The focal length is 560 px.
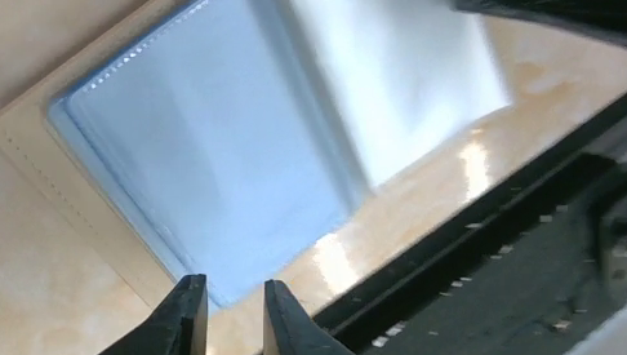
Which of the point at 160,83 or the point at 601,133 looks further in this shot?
the point at 601,133

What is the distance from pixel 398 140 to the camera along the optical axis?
20.1 centimetres

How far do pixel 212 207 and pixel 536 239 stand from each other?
7.16 inches

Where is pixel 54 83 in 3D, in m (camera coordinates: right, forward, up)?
(-0.068, 0.139, 0.025)

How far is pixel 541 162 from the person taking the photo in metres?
0.286

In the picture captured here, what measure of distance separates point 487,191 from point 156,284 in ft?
0.544

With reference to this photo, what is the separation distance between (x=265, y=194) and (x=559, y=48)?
5.53 inches

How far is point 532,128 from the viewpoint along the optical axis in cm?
25.4

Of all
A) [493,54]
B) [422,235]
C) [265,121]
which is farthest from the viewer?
[422,235]

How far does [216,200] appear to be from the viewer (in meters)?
0.171

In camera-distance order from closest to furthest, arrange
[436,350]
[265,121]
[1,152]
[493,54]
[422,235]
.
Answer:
[1,152] → [265,121] → [493,54] → [422,235] → [436,350]

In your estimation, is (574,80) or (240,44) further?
(574,80)

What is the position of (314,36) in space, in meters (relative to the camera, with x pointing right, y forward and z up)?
(-0.001, 0.168, 0.041)

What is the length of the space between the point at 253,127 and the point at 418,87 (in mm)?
64

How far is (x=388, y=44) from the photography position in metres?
0.186

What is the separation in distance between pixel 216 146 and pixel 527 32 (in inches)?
5.27

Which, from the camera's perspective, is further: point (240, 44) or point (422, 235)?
point (422, 235)

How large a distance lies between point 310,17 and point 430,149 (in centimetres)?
7.4

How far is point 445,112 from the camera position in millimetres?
214

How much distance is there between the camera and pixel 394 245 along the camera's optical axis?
23.8 cm

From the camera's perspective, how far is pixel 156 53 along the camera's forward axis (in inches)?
5.65

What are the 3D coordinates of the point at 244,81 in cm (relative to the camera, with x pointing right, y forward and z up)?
(-2.0, 16.1, 2.7)

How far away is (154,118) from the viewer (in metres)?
0.149
